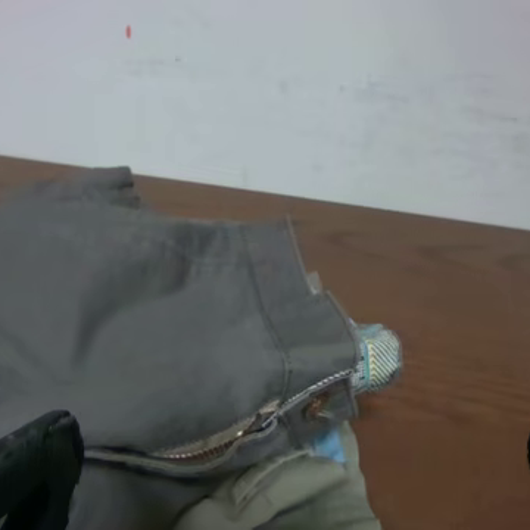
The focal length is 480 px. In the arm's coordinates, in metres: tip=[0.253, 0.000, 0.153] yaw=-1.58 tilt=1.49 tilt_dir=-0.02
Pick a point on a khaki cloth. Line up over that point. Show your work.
Khaki cloth: at (274, 499)
Spot straight below the gripper: below the picture
Error right in the picture ≈ 0.008 m
Error up in the picture ≈ 0.066 m
Picture right, in the arm's axes = (cos(yaw), sin(yaw)) = (cos(-1.58), sin(-1.58)) = (-0.009, -1.000)
Picture up, in the arm's axes = (-sin(yaw), cos(yaw)) = (1.000, -0.009)
Move = error right * picture right + error up * picture up = 0.008 * (-0.009, -1.000) + 0.066 * (1.000, -0.009) = (0.066, -0.009) m
Goal = tip + move = (0.253, 0.000) + (0.066, -0.009) = (0.319, -0.009) m
Distance to move = sqrt(0.066^2 + (-0.009)^2) = 0.067 m
Lined up before moving (within 0.02 m)? 0.067 >= 0.02, so no
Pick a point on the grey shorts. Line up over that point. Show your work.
Grey shorts: at (86, 339)
Spot straight below the gripper: below the picture
Error right in the picture ≈ -0.108 m
Error up in the picture ≈ 0.150 m
Picture right, in the arm's axes = (cos(yaw), sin(yaw)) = (cos(-1.58), sin(-1.58)) = (-0.009, -1.000)
Picture up, in the arm's axes = (-sin(yaw), cos(yaw)) = (1.000, -0.009)
Move = error right * picture right + error up * picture up = -0.108 * (-0.009, -1.000) + 0.150 * (1.000, -0.009) = (0.151, 0.107) m
Goal = tip + move = (0.253, 0.000) + (0.151, 0.107) = (0.404, 0.107) m
Distance to move = sqrt(0.151^2 + 0.107^2) = 0.185 m
Lined up before moving (within 0.02 m)? 0.185 >= 0.02, so no
